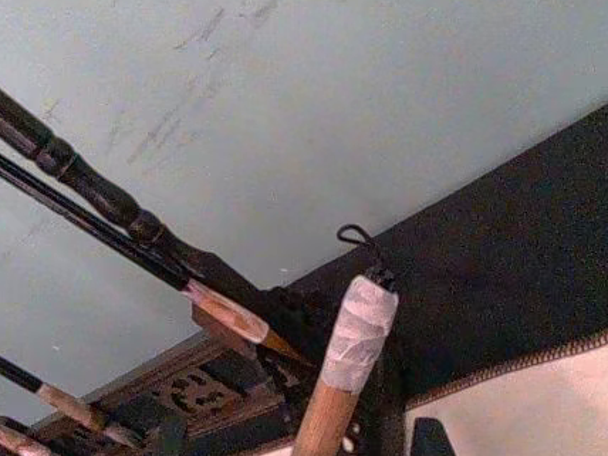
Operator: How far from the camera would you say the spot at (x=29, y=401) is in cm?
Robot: 66.3 centimetres
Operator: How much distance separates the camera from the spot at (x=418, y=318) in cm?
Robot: 31.8 centimetres
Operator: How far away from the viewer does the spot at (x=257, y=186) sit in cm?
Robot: 39.7 centimetres
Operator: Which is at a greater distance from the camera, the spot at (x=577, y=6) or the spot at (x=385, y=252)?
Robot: the spot at (x=385, y=252)
